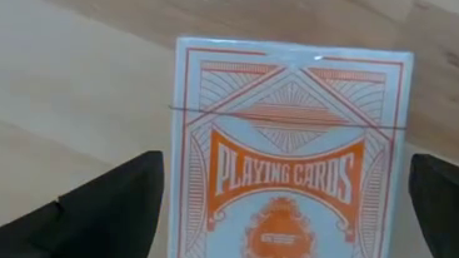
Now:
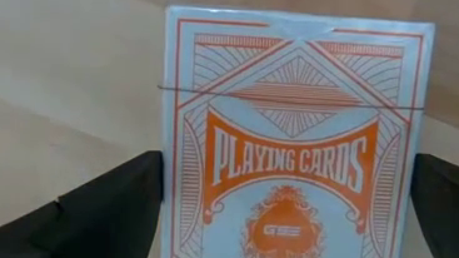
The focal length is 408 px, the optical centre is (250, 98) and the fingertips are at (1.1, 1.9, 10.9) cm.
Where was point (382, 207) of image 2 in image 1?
[369, 218]
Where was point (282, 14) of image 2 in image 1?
[277, 44]
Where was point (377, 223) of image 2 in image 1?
[365, 233]
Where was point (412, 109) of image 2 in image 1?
[394, 129]
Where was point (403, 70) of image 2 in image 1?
[386, 94]
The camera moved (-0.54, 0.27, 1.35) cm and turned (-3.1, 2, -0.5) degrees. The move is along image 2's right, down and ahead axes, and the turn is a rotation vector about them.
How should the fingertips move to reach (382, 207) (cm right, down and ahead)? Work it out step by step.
In image 1: (369, 218)
Lens distortion: small
With the camera's turn undone = (369, 218) rotated by (3.1, -2, 0.5) degrees = (351, 194)
Disparity in x = 351 - 382 = -31 px
Pixels from centre = 351 - 250 = 101 px
Depth = (focal length * move right - pixels from centre * move ahead) / disparity = (408 * (-0.54) - 101 * 1.35) / (-31) = (-220.32 - 136.35) / (-31) = -356.67 / (-31) = 11.5 cm
Right of the camera = (x - centre x) * depth / focal length = (382 - 250) * 11.5 / 408 = 3.7 cm
Down from the camera = (y - centre y) * depth / focal length = (207 - 98) * 11.5 / 408 = 3.1 cm
From the fingertips = (right, down, depth) - fingertips = (3.7, 3.1, 11.5) - (1.1, 1.9, 10.9) = (2.6, 1.2, 0.6) cm
Between the fingers? maybe
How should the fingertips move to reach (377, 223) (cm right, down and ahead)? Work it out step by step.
In image 1: (365, 233)
Lens distortion: small
With the camera's turn undone = (365, 233) rotated by (3.1, -2, 0.5) degrees = (347, 209)
Disparity in x = 347 - 377 = -30 px
Pixels from centre = 347 - 250 = 97 px
Depth = (focal length * move right - pixels from centre * move ahead) / disparity = (408 * (-0.54) - 97 * 1.35) / (-30) = (-220.32 - 130.95) / (-30) = -351.27 / (-30) = 11.7 cm
Right of the camera = (x - centre x) * depth / focal length = (377 - 250) * 11.7 / 408 = 3.6 cm
Down from the camera = (y - centre y) * depth / focal length = (223 - 98) * 11.7 / 408 = 3.6 cm
From the fingertips = (right, down, depth) - fingertips = (3.6, 3.6, 11.7) - (1.1, 1.9, 10.9) = (2.5, 1.7, 0.8) cm
Between the fingers? no
